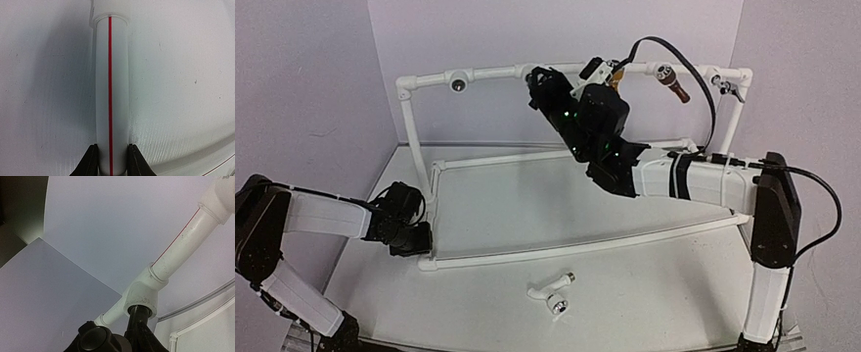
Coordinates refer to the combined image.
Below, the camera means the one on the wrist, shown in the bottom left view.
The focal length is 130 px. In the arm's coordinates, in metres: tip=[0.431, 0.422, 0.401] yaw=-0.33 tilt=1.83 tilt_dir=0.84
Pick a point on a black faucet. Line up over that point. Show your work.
Black faucet: pixel (141, 310)
Where the gripper would land: (128, 333)
Error right in the image ≈ 0.017 m
Error up in the image ≈ 0.028 m
Image right, in the arm's axes = (cos(yaw), sin(yaw)) = (cos(-0.33), sin(-0.33)) = (0.946, -0.324)
Image up, in the arm's axes = (-sin(yaw), cos(yaw)) = (0.324, 0.946)
Move = error right · image right + error up · image up = 0.017 · (0.946, -0.324) + 0.028 · (0.324, 0.946) = (0.025, 0.021) m
New position = tip + move = (0.431, 0.422) + (0.025, 0.021) = (0.456, 0.443) m
Distance to move = √(0.025² + 0.021²) = 0.033 m
Lined up before the move (within 0.02 m)? 0.033 ≥ 0.02, so no
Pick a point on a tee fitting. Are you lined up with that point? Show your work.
Tee fitting: pixel (141, 293)
Where the gripper would land: (128, 333)
Error right in the image ≈ 0.031 m
Error up in the image ≈ 0.035 m
Image right, in the arm's axes = (cos(yaw), sin(yaw)) = (cos(-0.33), sin(-0.33)) = (0.946, -0.324)
Image up, in the arm's axes = (-sin(yaw), cos(yaw)) = (0.324, 0.946)
Move = error right · image right + error up · image up = 0.031 · (0.946, -0.324) + 0.035 · (0.324, 0.946) = (0.041, 0.023) m
New position = tip + move = (0.431, 0.422) + (0.041, 0.023) = (0.472, 0.445) m
Distance to move = √(0.041² + 0.023²) = 0.047 m
Lined up (within 0.02 m)? 0.047 ≥ 0.02, so no
